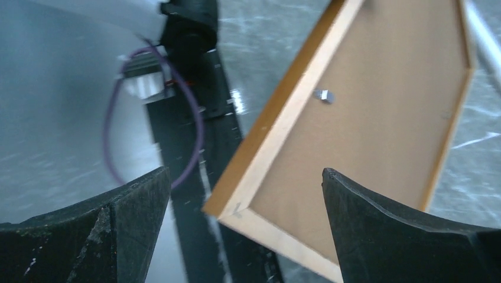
Q: Operator check: the backing board at <378, 118> left or right of TCP?
A: Right.
Q: In the direction the gripper is pointing, how far off is the backing board at <378, 118>?
A: 102 millimetres.
